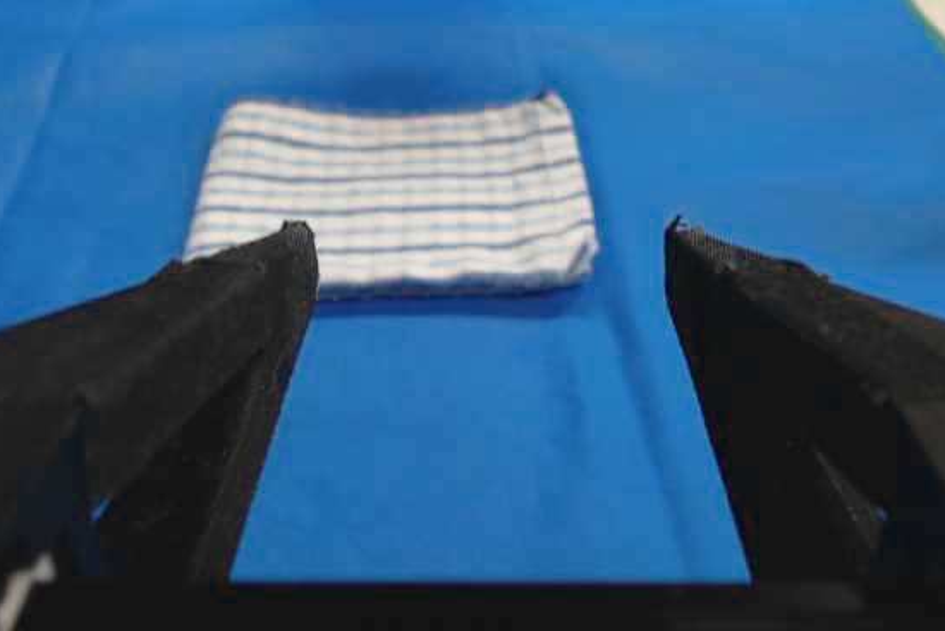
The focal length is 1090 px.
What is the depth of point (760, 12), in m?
0.668
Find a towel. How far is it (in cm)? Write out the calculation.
Location: (421, 202)
Opposite edges: (198, 201), (588, 192)
Apparent size = sqrt((588 - 198)^2 + (201 - 192)^2) = 390 px
Real size ≈ 18.4 cm
Distance from the camera = focal length * real size / apparent size = 1090 * 18.4 / 390 = 51.4 cm
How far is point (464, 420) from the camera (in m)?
0.427
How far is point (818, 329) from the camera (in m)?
0.106
